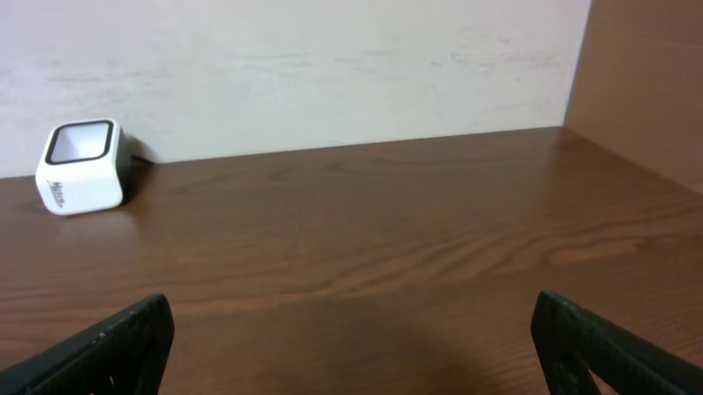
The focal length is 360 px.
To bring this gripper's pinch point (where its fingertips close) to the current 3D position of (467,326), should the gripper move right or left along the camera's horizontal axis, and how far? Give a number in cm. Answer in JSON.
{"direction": "right", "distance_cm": 9.6}

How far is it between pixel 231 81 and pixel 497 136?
0.454 metres

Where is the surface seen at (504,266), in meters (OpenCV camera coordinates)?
(0.151, 0.068, 0.343)

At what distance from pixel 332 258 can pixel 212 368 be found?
0.147 meters

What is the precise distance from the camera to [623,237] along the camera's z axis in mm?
377

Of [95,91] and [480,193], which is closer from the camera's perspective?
[480,193]

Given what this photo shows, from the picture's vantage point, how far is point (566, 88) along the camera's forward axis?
0.639 m

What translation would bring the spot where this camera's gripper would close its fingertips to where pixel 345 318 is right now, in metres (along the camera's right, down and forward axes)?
(-0.002, 0.067, 0.201)

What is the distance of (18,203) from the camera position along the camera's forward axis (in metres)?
0.485

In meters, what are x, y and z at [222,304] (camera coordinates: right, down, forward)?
(-0.111, 0.096, 0.315)

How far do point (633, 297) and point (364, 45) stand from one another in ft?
1.485

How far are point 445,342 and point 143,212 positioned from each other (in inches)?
15.41

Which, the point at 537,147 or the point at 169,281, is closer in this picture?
the point at 169,281

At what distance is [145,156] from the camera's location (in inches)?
22.10

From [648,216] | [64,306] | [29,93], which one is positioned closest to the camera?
[64,306]

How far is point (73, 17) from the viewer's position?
0.458 metres

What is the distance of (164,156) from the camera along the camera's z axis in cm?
56.6

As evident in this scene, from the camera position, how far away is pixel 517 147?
1.934 ft

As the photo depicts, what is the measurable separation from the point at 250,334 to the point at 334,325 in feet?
0.222

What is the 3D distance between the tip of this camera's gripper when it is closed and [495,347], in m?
0.220

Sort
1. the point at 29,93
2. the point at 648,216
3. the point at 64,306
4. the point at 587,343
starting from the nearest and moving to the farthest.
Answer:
1. the point at 587,343
2. the point at 64,306
3. the point at 648,216
4. the point at 29,93

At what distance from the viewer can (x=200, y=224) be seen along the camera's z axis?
1.388 feet

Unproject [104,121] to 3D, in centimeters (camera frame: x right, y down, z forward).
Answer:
(-33.4, -10.3, 48.5)

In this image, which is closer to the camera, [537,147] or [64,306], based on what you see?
[64,306]

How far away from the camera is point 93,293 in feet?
1.088

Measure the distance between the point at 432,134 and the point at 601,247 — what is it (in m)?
0.334

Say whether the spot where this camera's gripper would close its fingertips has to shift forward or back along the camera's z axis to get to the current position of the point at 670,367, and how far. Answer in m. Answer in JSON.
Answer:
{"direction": "back", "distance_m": 0.035}
